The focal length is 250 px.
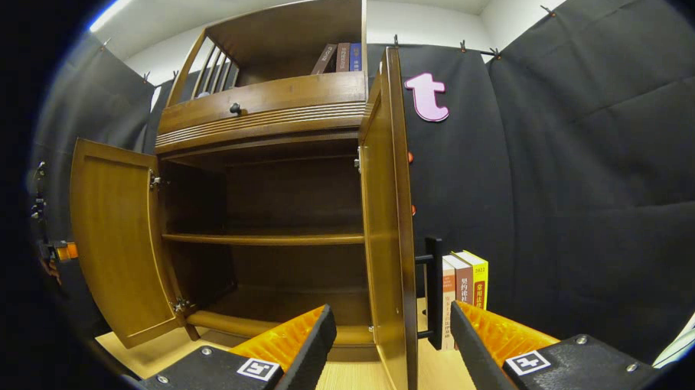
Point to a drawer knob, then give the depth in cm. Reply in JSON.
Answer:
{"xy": [234, 108], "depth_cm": 50.5}

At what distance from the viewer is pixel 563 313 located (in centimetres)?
59.8

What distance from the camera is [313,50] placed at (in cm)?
89.7

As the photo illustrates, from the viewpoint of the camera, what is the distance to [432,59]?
1125 mm

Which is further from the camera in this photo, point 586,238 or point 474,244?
point 474,244

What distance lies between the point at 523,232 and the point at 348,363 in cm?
99.0

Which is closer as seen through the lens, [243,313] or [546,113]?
[243,313]

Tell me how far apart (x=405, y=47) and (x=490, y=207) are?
3.691 ft

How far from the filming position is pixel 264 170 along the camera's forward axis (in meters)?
0.883

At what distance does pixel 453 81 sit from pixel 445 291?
1.176 meters

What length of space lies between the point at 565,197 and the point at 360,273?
88.2 centimetres

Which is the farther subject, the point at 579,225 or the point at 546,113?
the point at 546,113

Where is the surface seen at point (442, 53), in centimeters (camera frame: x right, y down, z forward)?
(51.0, -93.8, 112.5)

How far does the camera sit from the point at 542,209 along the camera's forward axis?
82.0cm

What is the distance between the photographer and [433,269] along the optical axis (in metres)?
0.221

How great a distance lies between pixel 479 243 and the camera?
101.1 centimetres

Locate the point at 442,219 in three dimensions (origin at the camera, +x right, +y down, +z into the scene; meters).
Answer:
(0.432, 0.131, 1.051)

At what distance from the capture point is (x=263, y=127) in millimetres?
505
